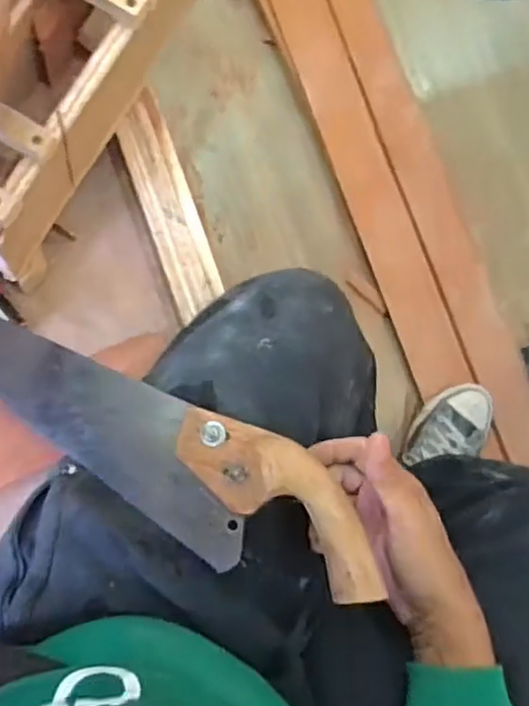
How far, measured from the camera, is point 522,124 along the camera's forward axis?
3.705ft

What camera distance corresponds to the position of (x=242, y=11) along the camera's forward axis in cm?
108.3

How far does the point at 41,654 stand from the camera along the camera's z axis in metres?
0.416

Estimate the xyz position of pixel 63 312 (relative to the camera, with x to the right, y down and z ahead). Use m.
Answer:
(-0.207, -0.041, 0.630)

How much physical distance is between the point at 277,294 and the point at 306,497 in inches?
6.71

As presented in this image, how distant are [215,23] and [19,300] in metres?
0.702

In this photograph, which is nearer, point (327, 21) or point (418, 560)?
point (418, 560)

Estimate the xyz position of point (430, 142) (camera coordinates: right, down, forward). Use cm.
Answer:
(24.4, -32.5, 104.9)

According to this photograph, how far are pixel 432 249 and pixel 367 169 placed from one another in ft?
0.521

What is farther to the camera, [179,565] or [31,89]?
[31,89]

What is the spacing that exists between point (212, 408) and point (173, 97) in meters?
0.690

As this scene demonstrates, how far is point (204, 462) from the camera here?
49.0 centimetres

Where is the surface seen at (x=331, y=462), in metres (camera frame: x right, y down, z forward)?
(0.049, 0.089, 0.537)

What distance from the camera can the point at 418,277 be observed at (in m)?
1.044

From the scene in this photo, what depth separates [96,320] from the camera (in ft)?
2.090

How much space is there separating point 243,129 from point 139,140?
1.545 ft

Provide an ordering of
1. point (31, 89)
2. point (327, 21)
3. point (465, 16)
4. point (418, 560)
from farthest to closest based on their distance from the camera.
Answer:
point (465, 16), point (327, 21), point (31, 89), point (418, 560)

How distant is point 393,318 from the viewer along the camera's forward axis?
41.38 inches

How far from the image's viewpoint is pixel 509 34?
1.165 meters

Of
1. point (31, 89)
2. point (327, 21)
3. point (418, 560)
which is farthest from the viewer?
point (327, 21)

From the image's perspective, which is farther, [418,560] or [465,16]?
[465,16]

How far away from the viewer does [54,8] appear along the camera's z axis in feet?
1.713

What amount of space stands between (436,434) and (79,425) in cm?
62.0
